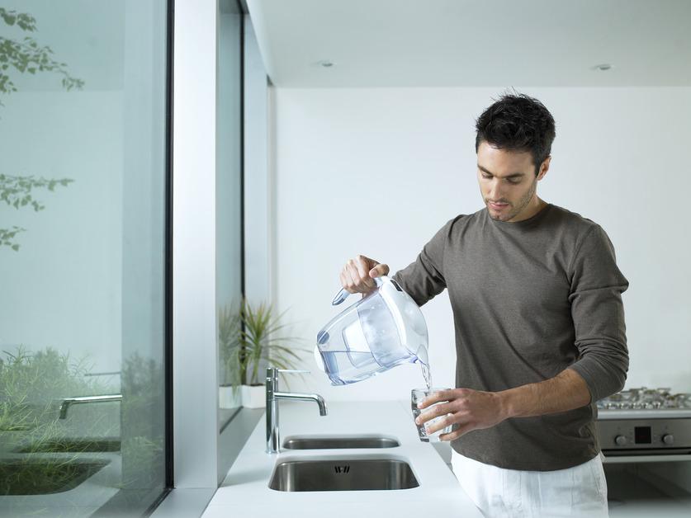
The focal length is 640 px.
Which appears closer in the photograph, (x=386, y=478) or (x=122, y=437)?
(x=122, y=437)

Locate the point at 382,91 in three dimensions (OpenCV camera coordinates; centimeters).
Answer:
(19, -84, 321)

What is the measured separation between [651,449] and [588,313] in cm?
149

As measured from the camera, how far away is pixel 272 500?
4.90 ft

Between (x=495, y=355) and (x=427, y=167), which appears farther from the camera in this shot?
(x=427, y=167)

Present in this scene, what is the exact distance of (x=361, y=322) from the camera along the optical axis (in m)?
1.51

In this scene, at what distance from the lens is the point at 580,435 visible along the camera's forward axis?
1522mm

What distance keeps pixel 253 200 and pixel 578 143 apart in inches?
64.7

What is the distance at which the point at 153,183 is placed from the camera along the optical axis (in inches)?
58.2

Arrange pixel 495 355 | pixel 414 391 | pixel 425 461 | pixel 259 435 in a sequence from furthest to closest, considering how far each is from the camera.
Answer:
pixel 259 435 > pixel 425 461 > pixel 495 355 > pixel 414 391

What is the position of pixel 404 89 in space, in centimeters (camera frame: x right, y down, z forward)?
(30, -85, 322)

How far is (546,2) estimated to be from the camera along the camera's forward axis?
221cm

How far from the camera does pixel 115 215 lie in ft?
3.89

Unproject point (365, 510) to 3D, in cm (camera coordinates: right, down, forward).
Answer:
(4, 56, 142)

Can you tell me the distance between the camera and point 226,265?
251 centimetres

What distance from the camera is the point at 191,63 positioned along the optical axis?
5.27 feet

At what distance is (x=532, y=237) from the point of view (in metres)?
1.54

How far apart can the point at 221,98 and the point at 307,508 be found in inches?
59.6

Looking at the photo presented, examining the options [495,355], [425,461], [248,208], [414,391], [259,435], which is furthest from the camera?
[248,208]

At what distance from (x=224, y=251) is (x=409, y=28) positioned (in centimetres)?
109

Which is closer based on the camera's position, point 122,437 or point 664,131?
point 122,437

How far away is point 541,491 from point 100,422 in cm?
100

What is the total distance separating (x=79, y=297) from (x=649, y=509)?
2.49 m
